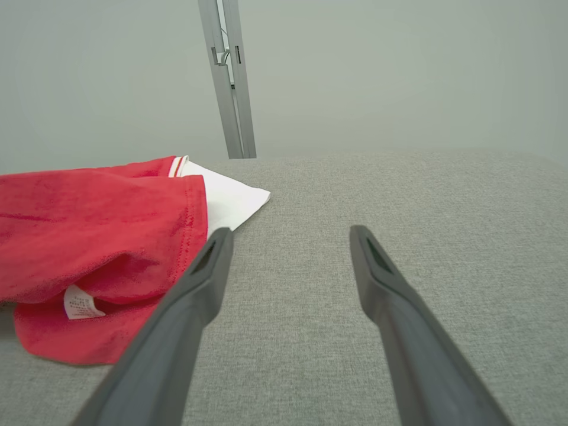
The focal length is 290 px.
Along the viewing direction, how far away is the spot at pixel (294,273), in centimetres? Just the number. 23.8
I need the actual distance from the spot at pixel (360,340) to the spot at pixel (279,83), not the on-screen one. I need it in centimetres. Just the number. 61.5
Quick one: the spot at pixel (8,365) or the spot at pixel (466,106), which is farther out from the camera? spot at pixel (466,106)
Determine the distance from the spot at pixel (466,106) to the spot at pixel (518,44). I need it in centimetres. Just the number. 15.0
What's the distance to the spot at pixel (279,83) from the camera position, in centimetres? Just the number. 66.9
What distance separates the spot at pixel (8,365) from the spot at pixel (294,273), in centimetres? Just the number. 21.1
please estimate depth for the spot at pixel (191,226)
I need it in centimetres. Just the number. 22.7
